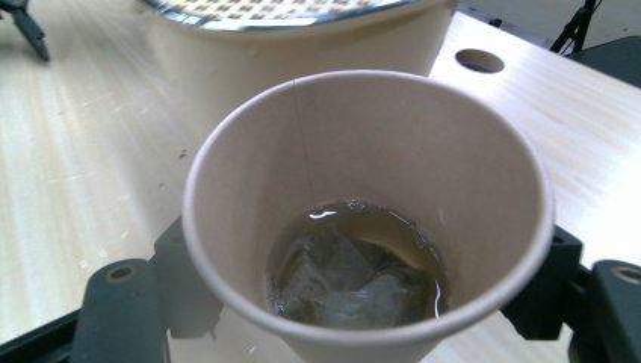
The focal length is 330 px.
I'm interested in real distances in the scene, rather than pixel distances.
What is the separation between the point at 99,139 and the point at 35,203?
62 millimetres

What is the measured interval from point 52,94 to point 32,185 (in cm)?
11.0

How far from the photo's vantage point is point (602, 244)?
198 mm

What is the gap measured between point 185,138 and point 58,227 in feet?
0.323

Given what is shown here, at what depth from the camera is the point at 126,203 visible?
21.0cm

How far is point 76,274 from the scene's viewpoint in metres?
0.177

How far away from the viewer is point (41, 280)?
17.5 cm

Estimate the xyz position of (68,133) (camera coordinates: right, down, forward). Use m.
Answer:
(-0.194, -0.036, 0.251)

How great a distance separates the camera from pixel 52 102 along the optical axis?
0.277m

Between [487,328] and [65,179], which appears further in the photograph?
[65,179]

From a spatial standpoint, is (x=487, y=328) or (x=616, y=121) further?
(x=616, y=121)

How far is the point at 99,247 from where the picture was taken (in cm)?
18.8

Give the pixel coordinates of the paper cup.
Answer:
[371, 220]

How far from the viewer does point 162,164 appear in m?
0.232

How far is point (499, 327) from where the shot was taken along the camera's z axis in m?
0.164

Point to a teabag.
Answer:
(356, 276)

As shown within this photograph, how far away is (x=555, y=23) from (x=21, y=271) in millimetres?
1659

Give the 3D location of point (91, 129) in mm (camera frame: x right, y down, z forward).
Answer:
(-179, -40, 255)

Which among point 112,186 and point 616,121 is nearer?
point 112,186
